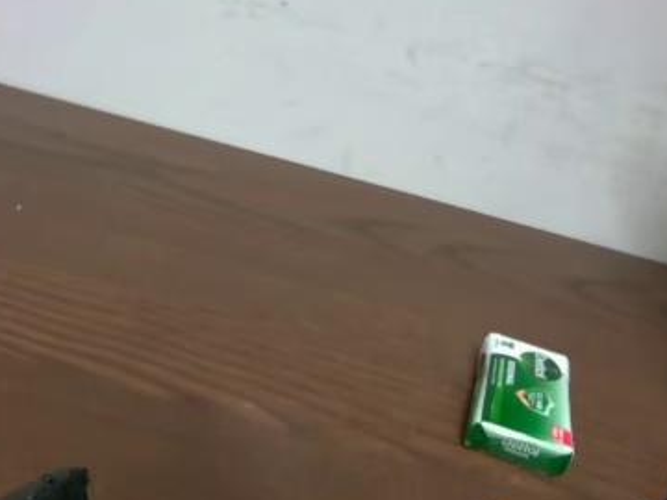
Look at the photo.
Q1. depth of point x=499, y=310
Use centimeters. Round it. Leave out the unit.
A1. 47

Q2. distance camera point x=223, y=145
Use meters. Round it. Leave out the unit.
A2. 0.63

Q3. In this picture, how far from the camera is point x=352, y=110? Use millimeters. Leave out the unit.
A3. 593

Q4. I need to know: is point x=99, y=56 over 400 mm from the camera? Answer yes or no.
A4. yes

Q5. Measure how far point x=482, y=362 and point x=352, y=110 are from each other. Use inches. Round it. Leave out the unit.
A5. 12

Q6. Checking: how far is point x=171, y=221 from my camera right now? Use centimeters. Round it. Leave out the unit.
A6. 48

